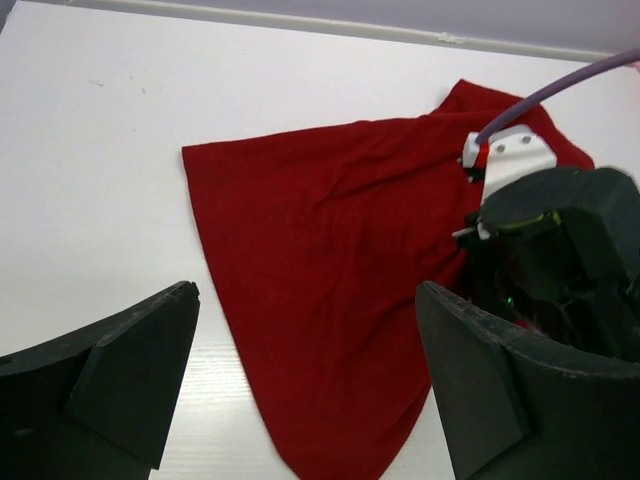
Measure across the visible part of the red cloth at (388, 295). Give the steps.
True span ≈ 33.0 cm
Endpoints: (348, 125), (417, 416)
Span in the image = sqrt((417 - 348)^2 + (416 - 125)^2) = 299 px
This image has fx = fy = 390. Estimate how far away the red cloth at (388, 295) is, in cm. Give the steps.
Distance = focal length * true span / span in the image = 390 * 33.0 / 299 = 43.0 cm
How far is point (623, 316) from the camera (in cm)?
19.3
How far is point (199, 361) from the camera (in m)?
0.352
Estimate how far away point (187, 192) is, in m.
0.422
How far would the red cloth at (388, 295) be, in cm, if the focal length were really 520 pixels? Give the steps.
Distance = focal length * true span / span in the image = 520 * 33.0 / 299 = 57.4 cm
